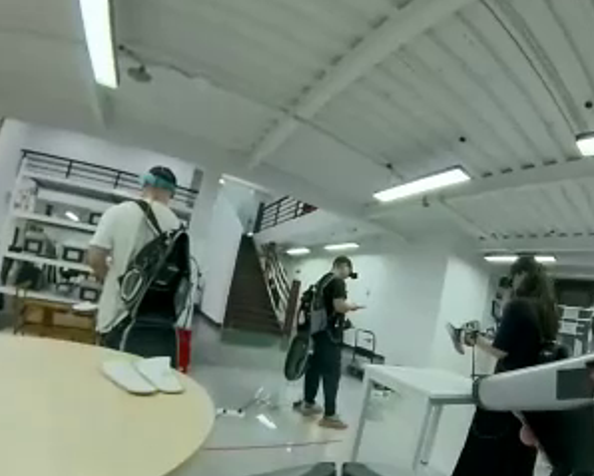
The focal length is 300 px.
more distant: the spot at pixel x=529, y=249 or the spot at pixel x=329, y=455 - the spot at pixel x=529, y=249
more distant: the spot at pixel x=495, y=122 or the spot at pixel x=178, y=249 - the spot at pixel x=495, y=122
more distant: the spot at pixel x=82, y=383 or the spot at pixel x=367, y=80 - the spot at pixel x=367, y=80
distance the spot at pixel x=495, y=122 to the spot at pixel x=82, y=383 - 3.14 m
